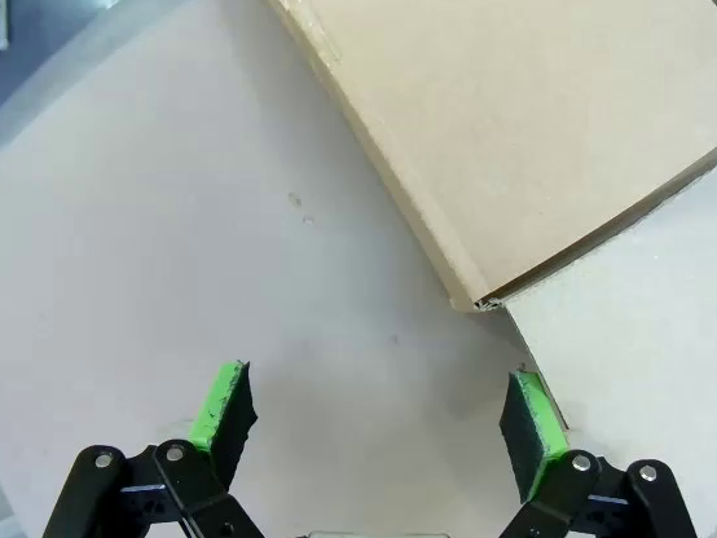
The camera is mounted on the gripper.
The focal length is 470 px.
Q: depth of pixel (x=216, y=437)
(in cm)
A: Roughly 11 cm.
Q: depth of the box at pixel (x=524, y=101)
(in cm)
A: Roughly 13 cm.
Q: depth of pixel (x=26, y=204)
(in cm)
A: Roughly 28 cm.
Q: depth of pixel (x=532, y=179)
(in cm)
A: Roughly 13 cm.
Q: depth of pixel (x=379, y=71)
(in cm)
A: Roughly 14 cm.
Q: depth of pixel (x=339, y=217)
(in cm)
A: Roughly 25 cm.
